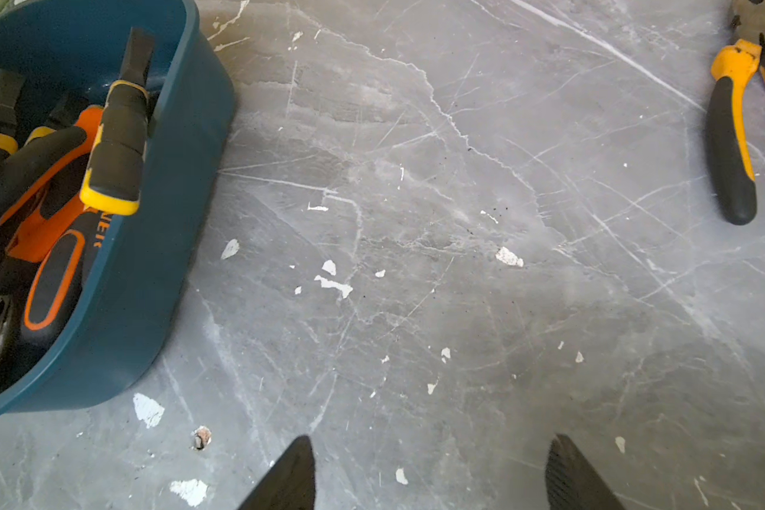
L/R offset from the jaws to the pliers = Right 7.5 in
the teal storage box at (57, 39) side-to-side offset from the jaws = Left 10.1 in
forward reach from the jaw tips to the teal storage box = 9.4 in
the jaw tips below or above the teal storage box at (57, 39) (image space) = Below
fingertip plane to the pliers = 7.3 in
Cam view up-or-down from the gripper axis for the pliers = Up
